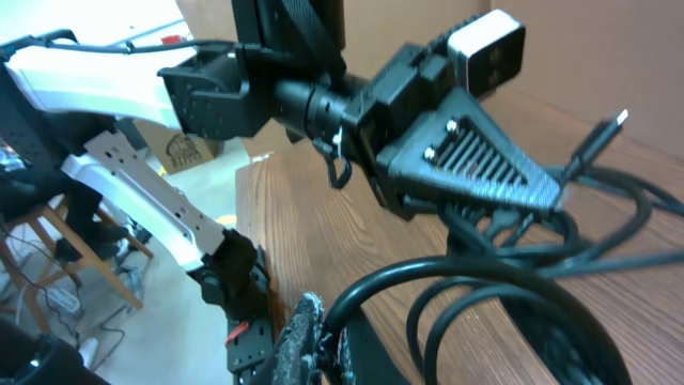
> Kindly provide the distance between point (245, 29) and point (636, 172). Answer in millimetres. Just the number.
703
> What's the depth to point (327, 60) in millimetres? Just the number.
227
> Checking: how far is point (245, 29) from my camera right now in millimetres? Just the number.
235
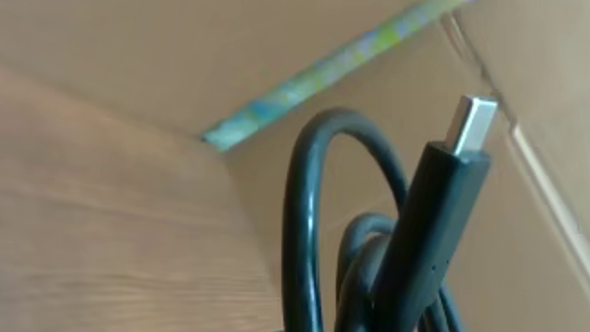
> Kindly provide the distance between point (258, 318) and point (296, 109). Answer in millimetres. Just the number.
348
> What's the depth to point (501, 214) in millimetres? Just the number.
809
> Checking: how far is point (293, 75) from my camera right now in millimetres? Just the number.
935
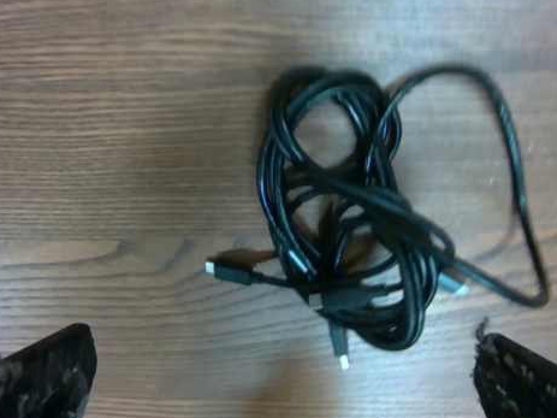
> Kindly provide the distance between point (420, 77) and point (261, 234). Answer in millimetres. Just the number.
117
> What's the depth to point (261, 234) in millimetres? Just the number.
225
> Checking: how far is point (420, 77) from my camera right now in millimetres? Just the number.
186
